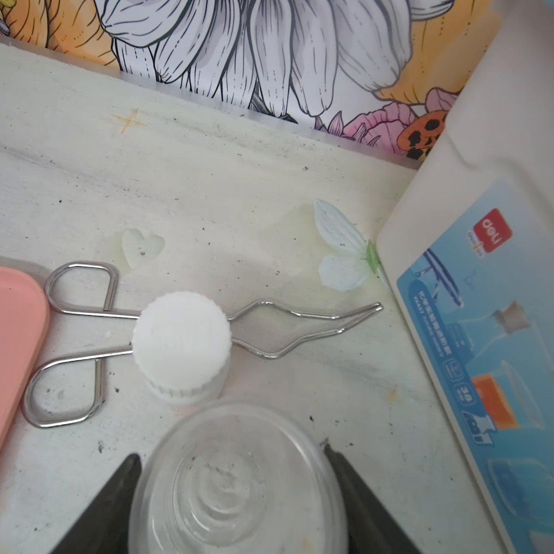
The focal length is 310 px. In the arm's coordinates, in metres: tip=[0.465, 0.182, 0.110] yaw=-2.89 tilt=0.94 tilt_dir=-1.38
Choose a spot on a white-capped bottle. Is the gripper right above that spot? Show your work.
White-capped bottle: pixel (181, 335)
Where the gripper would land: (222, 463)
Error right in the picture ~ -0.023 m
Error up in the picture ~ 0.045 m
Picture right, in the arm's axes = (cos(yaw), sin(yaw)) = (cos(-2.89), sin(-2.89)) = (-0.969, -0.249)
Picture up, in the arm's axes = (-sin(yaw), cos(yaw)) = (0.249, -0.969)
Move = error right * picture right + error up * picture up = -0.023 * (-0.969, -0.249) + 0.045 * (0.249, -0.969) = (0.033, -0.038) m
Goal = tip + move = (0.465, 0.182) + (0.033, -0.038) = (0.498, 0.144) m
Distance to move = sqrt(0.033**2 + (-0.038)**2) = 0.050 m
Lined up (within 0.02 m)? 0.050 >= 0.02, so no
